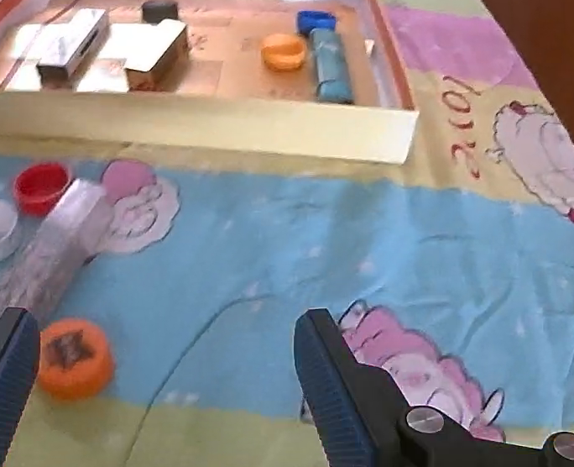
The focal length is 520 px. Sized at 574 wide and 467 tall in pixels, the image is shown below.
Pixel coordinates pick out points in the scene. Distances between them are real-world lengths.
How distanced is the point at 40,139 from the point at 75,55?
0.080m

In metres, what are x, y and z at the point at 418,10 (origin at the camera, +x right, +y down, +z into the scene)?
(0.130, -0.200, 0.442)

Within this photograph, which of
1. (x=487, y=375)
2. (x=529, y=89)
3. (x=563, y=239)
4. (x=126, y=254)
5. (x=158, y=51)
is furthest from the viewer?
(x=529, y=89)

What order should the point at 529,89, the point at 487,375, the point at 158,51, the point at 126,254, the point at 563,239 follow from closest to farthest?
the point at 487,375 → the point at 126,254 → the point at 563,239 → the point at 158,51 → the point at 529,89

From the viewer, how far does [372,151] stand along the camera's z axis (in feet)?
0.890

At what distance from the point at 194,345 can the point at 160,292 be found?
0.029 m

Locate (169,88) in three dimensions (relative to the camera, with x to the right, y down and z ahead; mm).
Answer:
(-71, -90, 307)

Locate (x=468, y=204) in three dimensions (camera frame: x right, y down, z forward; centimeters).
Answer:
(9.6, -1.3, 26.0)

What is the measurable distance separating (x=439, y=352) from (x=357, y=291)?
0.043 meters

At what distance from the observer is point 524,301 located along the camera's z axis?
221 millimetres

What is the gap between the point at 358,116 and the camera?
0.836ft

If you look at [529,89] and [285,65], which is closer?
[285,65]

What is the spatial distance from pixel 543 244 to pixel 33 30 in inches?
15.03

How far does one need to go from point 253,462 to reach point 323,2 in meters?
0.376

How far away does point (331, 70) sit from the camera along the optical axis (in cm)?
31.2

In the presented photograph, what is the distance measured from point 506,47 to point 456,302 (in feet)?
0.970

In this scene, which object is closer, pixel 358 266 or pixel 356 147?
pixel 358 266

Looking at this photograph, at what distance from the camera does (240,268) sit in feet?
0.719

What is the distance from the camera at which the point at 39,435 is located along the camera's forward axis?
0.158 meters

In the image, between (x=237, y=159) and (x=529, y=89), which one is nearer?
(x=237, y=159)

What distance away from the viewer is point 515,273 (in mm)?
232

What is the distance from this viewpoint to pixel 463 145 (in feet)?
0.970

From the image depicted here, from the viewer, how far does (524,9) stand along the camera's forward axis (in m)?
0.835
